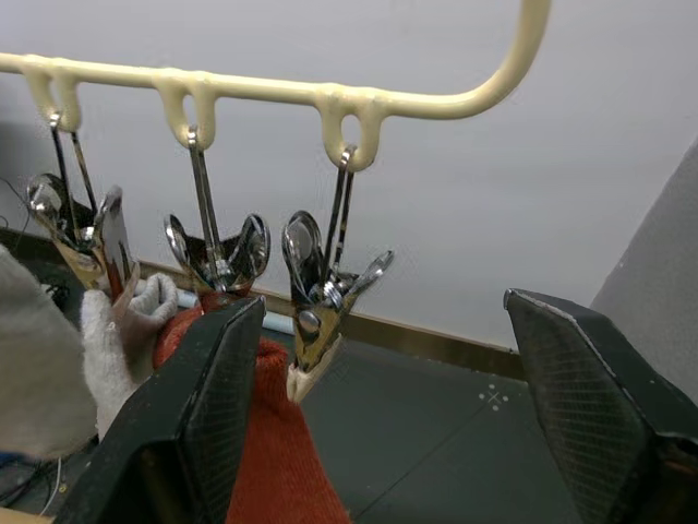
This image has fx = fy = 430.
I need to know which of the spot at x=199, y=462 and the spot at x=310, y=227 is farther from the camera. the spot at x=310, y=227
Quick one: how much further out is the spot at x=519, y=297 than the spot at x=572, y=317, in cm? 2.0 cm
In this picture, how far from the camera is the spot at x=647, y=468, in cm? 6.1 cm
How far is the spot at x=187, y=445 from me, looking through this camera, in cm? 6.0 cm
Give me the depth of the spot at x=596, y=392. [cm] 7.0 cm
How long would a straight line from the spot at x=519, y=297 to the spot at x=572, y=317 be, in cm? 2.1 cm
